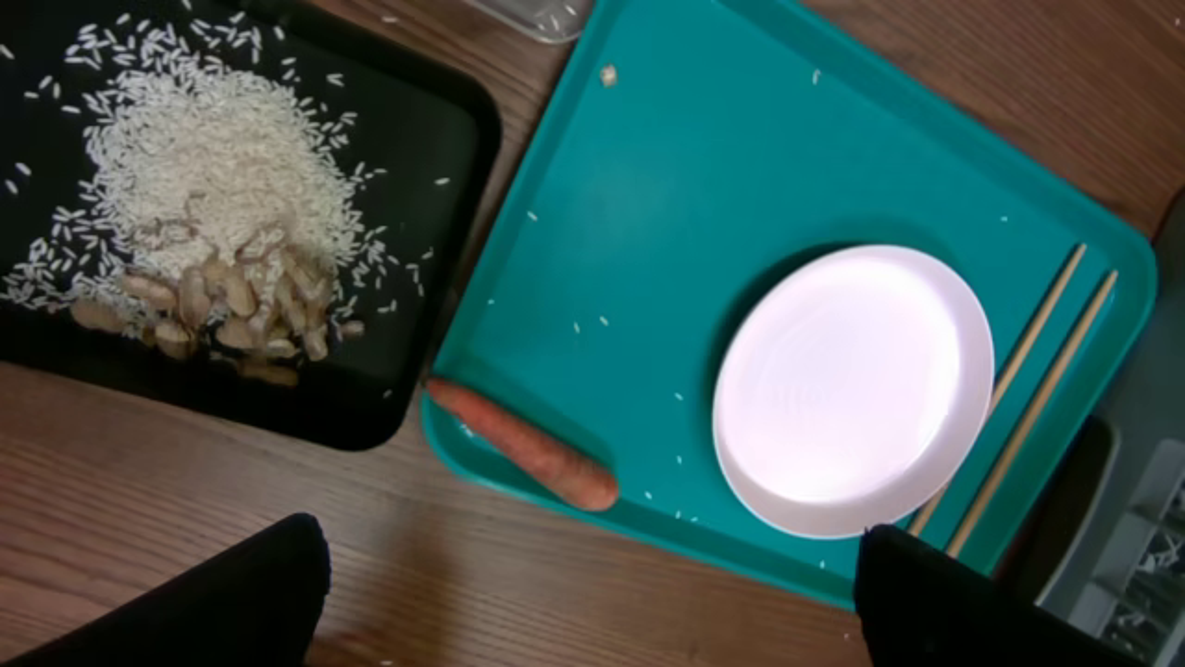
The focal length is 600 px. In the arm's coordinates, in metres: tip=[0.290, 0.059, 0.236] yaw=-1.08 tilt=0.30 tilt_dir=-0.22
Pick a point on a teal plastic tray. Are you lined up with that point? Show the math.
Teal plastic tray: at (713, 169)
Where the gripper would land: (506, 297)
Error right in the image ~ 0.114 m
Error up in the image ~ 0.068 m
Image right, in the arm's axes = (cos(yaw), sin(yaw)) = (cos(-1.08), sin(-1.08)) = (0.471, -0.882)
Image up, in the arm's axes = (-sin(yaw), cos(yaw)) = (0.882, 0.471)
Move = error right * image right + error up * image up = 0.114 * (0.471, -0.882) + 0.068 * (0.882, 0.471) = (0.114, -0.069) m
Target = tip + move = (0.290, 0.059) + (0.114, -0.069) = (0.404, -0.010) m
Length of the move = sqrt(0.114**2 + (-0.069)**2) = 0.133 m
Lined up (within 0.02 m)? 0.133 >= 0.02, so no
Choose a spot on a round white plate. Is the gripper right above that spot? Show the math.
Round white plate: at (854, 382)
Where the gripper would land: (506, 297)
Error right in the image ~ 0.214 m
Error up in the image ~ -0.059 m
Image right, in the arm's axes = (cos(yaw), sin(yaw)) = (cos(-1.08), sin(-1.08)) = (0.471, -0.882)
Image up, in the arm's axes = (-sin(yaw), cos(yaw)) = (0.882, 0.471)
Move = error right * image right + error up * image up = 0.214 * (0.471, -0.882) + (-0.059) * (0.882, 0.471) = (0.049, -0.217) m
Target = tip + move = (0.290, 0.059) + (0.049, -0.217) = (0.339, -0.158) m
Length of the move = sqrt(0.049**2 + (-0.217)**2) = 0.222 m
Lined up (within 0.02 m)? 0.222 >= 0.02, so no
